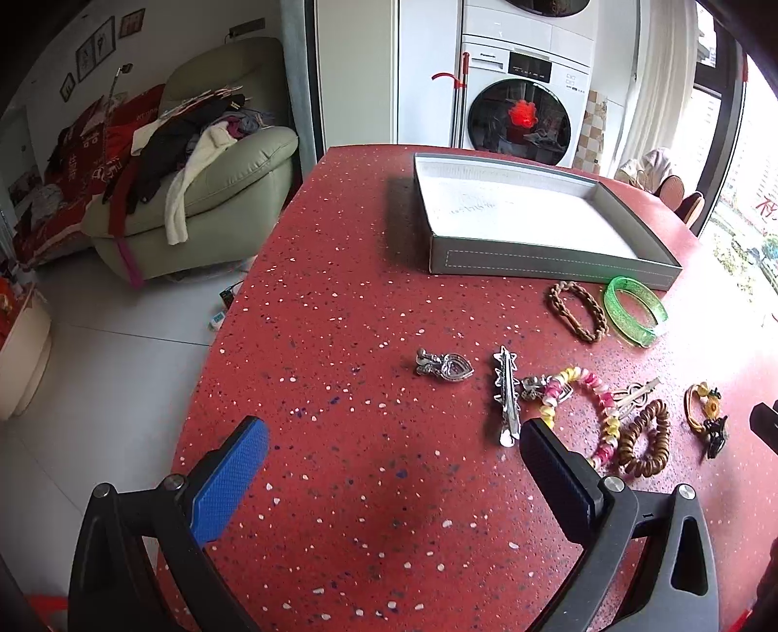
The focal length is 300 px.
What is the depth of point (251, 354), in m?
0.19
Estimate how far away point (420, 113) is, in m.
1.07
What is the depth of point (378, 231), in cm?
27.4
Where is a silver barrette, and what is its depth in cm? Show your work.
Pixel: (450, 367)
Edge pixels: (416, 362), (473, 370)
Size in pixels = √((473 - 416)² + (370 - 362)²) = 58 px
Physical size ≈ 3.5 cm
Distance from the camera = focal length × physical size / size in pixels = 300 × 3.5 / 58 = 18.1 cm
